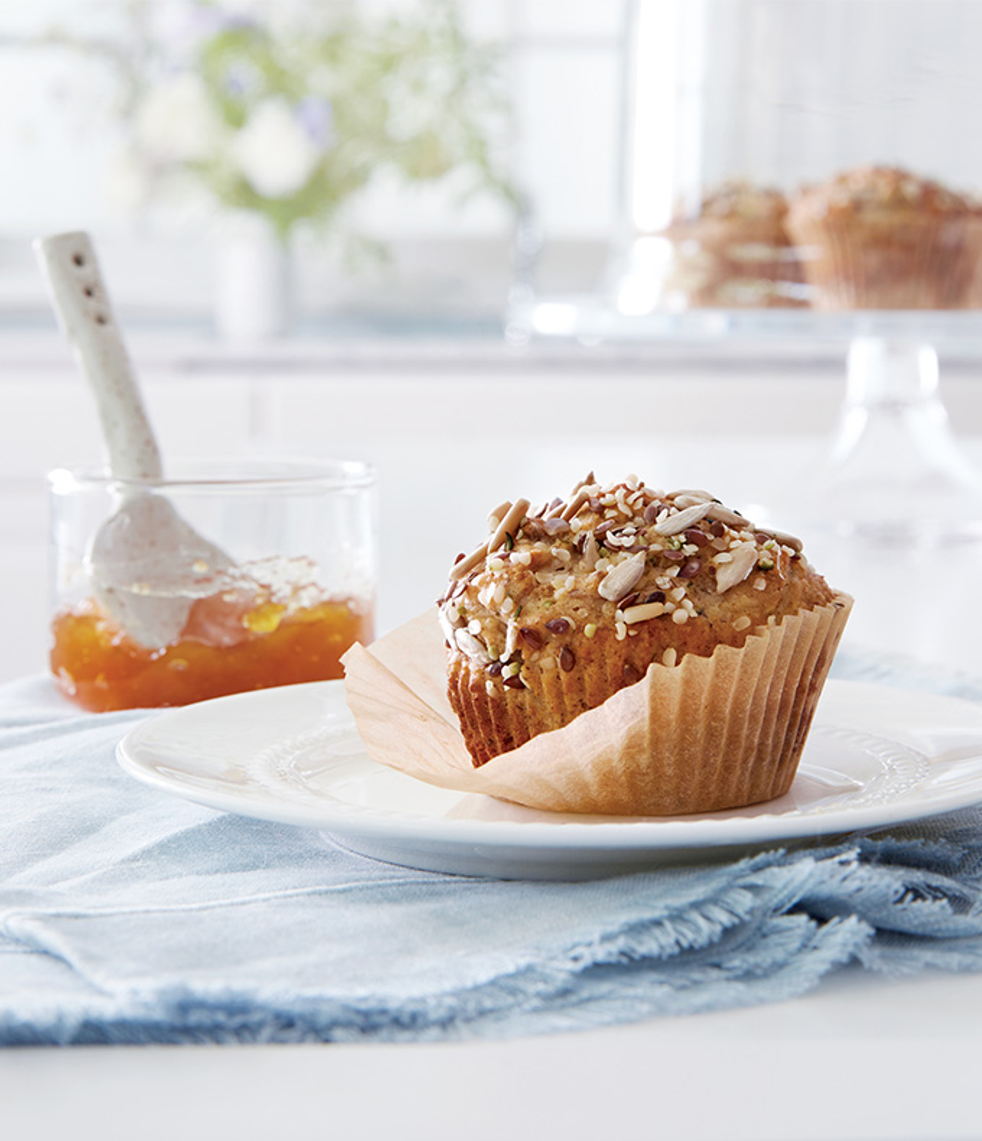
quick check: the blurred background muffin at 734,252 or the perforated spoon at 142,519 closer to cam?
perforated spoon

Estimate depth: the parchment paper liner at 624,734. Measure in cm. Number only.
46.4

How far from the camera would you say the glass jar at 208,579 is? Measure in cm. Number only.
58.5

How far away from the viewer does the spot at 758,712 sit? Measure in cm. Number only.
47.9

